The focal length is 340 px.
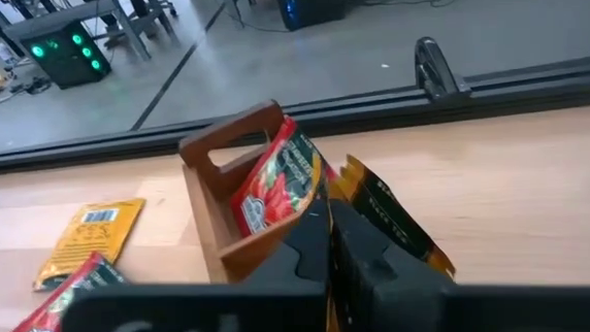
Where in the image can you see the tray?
(222, 221)

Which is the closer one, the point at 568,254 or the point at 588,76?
the point at 568,254

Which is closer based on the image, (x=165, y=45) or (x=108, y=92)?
(x=108, y=92)

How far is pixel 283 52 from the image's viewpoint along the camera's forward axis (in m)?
2.57

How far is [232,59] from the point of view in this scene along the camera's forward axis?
2.74 meters

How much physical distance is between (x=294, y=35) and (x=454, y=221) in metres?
2.78

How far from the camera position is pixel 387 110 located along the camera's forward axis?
253 millimetres

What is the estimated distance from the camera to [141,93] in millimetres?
2764

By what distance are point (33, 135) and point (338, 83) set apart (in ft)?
8.35

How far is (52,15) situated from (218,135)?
161.16 inches

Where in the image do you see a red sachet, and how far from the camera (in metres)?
[276, 183], 0.197 metres

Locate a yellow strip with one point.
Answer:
(328, 300)

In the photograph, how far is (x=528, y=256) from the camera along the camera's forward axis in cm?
16.7

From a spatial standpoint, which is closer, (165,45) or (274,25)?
(274,25)

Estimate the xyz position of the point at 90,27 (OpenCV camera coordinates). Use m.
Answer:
(-2.297, -1.558, 3.734)

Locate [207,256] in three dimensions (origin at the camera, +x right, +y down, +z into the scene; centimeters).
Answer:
(-4.2, 4.3, 16.1)

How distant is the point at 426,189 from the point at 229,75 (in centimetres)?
249.1

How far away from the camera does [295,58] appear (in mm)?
2436

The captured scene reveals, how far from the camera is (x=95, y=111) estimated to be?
2.76m

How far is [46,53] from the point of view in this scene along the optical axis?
321.8cm
